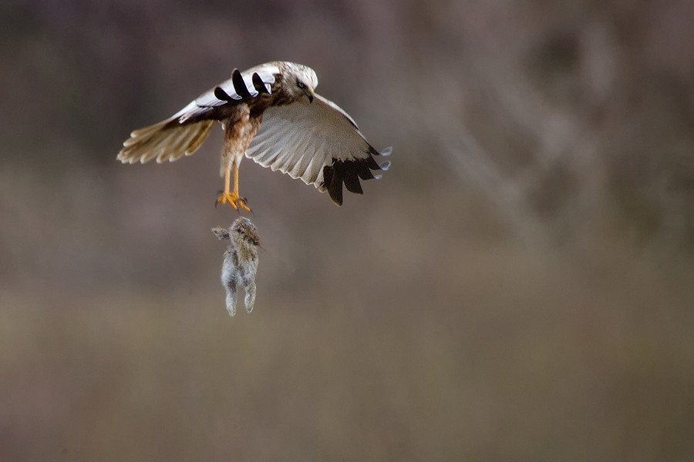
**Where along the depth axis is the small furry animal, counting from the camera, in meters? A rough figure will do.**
Approx. 1.7 metres.

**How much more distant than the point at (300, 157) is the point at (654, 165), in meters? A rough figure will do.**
Approx. 0.5 metres.

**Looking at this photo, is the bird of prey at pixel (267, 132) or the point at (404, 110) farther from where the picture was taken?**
The point at (404, 110).

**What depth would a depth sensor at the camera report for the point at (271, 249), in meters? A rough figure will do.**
Approx. 2.1 metres.

